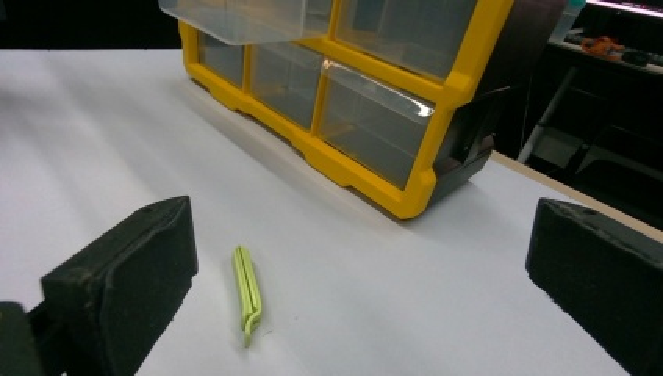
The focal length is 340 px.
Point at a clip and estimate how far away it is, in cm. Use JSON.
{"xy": [246, 292], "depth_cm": 19.8}
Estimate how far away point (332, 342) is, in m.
0.197
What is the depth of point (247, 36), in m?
0.246
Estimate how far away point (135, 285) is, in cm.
6.3
